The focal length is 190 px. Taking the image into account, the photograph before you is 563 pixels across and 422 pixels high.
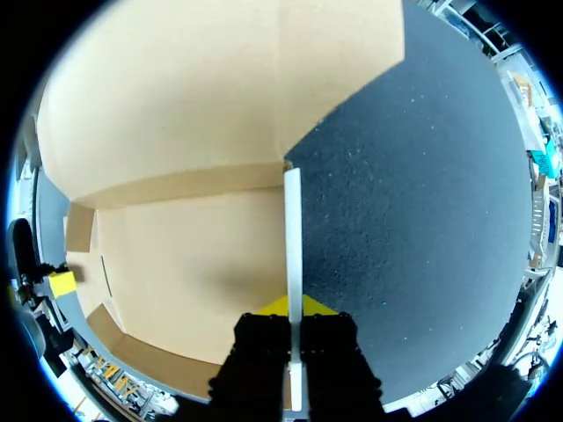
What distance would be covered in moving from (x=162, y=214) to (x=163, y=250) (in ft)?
0.081

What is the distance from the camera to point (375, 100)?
0.326 feet

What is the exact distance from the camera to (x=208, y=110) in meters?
0.098

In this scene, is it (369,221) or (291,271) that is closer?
(291,271)

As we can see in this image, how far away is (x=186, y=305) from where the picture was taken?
4.29 inches

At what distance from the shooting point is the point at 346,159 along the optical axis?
0.103 metres

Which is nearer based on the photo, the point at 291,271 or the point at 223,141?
the point at 291,271

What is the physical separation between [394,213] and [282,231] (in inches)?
2.85

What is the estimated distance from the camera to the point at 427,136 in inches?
4.03

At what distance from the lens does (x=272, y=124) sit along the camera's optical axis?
100 millimetres

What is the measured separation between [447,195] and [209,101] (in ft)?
0.622

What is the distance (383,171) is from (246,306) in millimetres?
123

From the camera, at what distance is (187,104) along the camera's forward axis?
9.6 centimetres

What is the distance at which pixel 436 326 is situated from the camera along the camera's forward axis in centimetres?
11.9

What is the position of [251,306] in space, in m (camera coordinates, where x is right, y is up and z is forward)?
(-0.028, -0.053, 0.110)

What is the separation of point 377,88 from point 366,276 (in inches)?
5.36

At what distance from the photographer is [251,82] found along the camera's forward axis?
0.096 meters

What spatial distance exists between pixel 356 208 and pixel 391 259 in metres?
0.043

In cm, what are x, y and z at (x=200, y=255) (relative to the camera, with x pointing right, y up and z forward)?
(-5.9, -1.9, 10.5)

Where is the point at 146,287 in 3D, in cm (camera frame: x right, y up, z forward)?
(-11.9, -5.0, 10.7)
